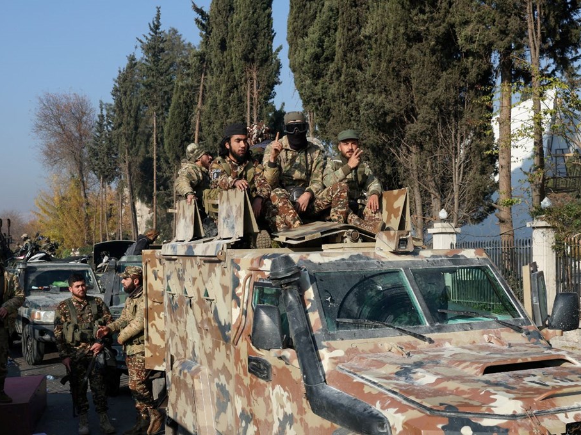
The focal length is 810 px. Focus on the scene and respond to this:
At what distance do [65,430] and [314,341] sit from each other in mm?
5396

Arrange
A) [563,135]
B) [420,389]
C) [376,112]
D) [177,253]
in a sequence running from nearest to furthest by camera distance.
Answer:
[420,389]
[177,253]
[563,135]
[376,112]

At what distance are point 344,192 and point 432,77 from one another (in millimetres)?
19043

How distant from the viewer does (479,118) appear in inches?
959

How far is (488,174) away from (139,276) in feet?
59.2

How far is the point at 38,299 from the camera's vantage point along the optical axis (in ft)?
49.4

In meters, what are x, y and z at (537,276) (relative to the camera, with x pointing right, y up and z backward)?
(1.81, -0.43, -6.02)

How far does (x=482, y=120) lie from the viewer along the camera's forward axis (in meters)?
23.3

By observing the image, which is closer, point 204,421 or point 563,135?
point 204,421

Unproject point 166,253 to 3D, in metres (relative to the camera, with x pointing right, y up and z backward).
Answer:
(-1.18, -0.35, -7.71)

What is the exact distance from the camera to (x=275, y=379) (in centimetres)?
528

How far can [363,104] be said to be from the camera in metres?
27.4

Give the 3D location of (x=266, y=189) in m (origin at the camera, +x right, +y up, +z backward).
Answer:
(-0.20, 0.25, -6.99)

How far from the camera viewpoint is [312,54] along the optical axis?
103 ft

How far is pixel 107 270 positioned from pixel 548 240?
8.46 metres

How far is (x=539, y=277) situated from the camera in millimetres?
6025

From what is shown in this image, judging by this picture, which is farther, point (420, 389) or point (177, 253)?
point (177, 253)

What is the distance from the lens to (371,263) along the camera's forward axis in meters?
5.67

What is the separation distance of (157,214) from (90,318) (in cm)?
5441

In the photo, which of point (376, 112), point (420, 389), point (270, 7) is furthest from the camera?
point (270, 7)

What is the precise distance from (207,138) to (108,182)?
2881cm

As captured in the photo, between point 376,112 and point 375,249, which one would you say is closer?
point 375,249

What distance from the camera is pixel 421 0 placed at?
82.4ft
